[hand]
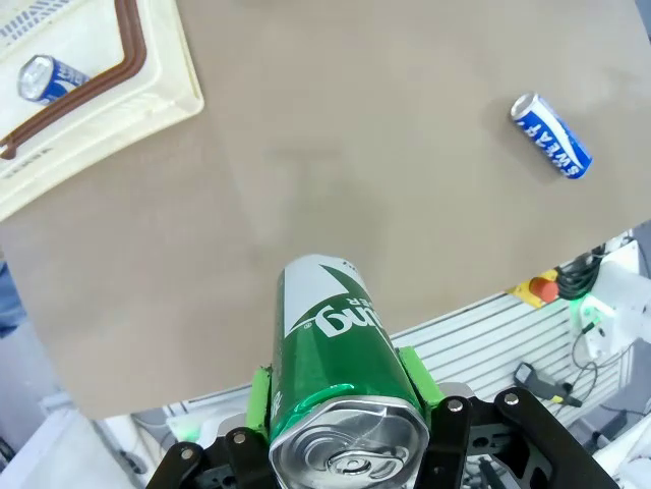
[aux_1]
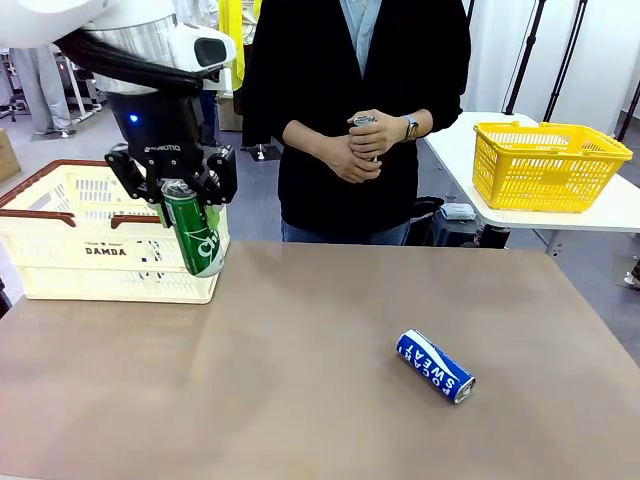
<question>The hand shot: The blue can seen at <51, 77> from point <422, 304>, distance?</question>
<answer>around 54.8 cm</answer>
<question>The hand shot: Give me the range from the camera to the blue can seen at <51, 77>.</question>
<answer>around 26.4 cm</answer>
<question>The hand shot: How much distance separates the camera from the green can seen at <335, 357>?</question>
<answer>around 11.0 cm</answer>
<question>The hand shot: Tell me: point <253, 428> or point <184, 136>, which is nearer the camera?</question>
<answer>point <253, 428></answer>
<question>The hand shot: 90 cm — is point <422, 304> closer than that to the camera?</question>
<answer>yes</answer>
